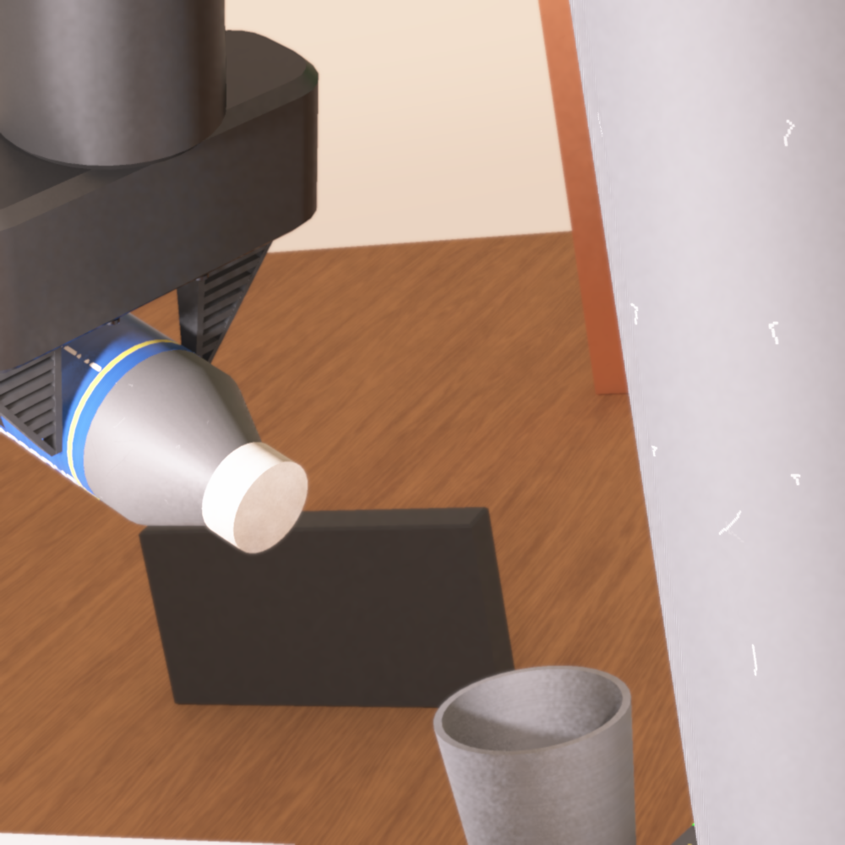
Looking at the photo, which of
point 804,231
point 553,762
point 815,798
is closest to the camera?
point 804,231

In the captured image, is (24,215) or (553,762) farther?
(553,762)

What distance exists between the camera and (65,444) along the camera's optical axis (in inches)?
26.89

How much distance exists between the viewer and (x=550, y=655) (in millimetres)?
3093

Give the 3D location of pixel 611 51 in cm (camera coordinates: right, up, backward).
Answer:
(2.1, 4.1, -25.4)

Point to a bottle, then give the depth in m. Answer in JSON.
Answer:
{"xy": [168, 438], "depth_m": 0.666}

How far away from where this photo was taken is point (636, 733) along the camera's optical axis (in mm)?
2825

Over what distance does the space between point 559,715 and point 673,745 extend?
6.393 ft

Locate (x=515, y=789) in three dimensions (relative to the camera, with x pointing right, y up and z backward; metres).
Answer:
(0.033, -0.129, -0.806)

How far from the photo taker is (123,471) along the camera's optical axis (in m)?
0.670

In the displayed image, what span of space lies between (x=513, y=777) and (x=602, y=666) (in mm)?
2246

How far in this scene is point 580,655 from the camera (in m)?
3.077

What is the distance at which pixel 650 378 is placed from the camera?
267 mm

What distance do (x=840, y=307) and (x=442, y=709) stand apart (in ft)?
2.018

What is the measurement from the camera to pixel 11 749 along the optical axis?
10.122 feet

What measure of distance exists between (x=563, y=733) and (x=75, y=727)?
2.335m

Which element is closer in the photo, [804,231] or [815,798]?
[804,231]

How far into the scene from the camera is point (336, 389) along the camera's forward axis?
14.640 feet
